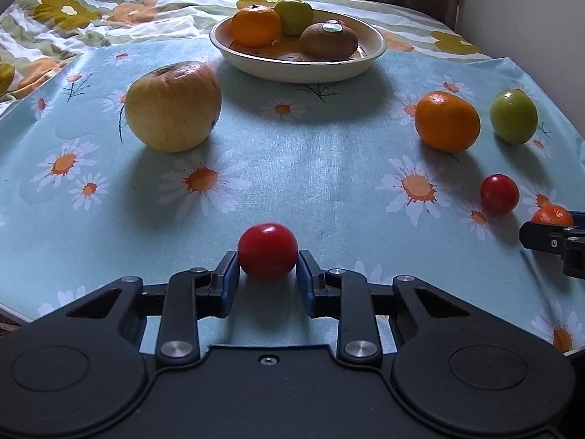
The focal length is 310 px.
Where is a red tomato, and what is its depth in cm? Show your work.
Location: (267, 250)
Edges: (238, 256), (298, 247)
Apparent span = √((298 − 238)² + (256 − 247)²) = 61 px
True span ≈ 2.8 cm
Depth = focal length × true span / apparent span = 310 × 2.8 / 61 = 14.2 cm
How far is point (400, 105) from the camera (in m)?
0.279
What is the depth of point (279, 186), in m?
0.209
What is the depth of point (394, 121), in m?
0.260
